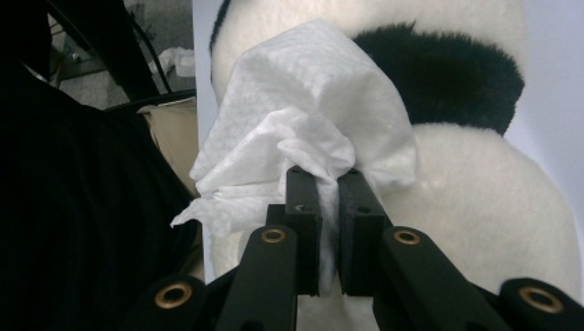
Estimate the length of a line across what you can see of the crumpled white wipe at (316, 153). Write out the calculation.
Actual size ≈ 6.8 cm
Opposite edges: (219, 111), (390, 186)
Size in pixels = √((390 − 219)² + (186 − 111)²) = 187 px
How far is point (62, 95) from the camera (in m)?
0.345
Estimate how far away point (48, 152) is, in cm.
27.6
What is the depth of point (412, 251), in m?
0.065
